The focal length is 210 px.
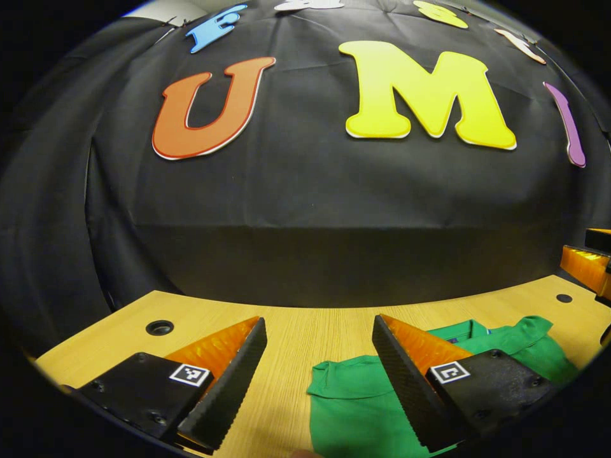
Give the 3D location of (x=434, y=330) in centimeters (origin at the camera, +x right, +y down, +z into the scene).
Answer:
(19.2, 17.7, 22.9)

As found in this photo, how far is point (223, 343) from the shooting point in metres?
0.095

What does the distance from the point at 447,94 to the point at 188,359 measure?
494 mm

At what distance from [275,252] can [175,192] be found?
221mm

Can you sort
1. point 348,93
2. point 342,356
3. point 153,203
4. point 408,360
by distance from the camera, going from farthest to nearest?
point 153,203
point 348,93
point 342,356
point 408,360

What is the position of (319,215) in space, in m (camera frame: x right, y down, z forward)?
(0.019, -0.020, 0.278)

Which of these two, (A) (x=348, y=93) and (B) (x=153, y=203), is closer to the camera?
(A) (x=348, y=93)

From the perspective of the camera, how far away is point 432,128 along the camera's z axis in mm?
243

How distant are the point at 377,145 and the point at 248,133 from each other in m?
0.198

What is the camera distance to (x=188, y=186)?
11.87 inches

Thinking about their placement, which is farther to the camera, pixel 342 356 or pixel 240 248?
pixel 240 248

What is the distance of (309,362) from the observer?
0.199m

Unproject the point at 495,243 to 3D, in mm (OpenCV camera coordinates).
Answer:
(339, 30, 248)

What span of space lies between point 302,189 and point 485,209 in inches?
11.69

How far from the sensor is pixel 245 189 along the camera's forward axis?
288 millimetres

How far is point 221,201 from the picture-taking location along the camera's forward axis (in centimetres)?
29.4

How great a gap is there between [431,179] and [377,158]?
3.50 inches

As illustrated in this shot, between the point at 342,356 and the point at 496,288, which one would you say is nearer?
the point at 342,356

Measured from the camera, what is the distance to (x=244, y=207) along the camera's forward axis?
290 mm

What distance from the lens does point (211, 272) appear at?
1.064 feet

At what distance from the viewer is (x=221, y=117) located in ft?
0.943

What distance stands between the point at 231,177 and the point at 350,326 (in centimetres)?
31.0

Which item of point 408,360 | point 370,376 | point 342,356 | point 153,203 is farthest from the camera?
point 153,203
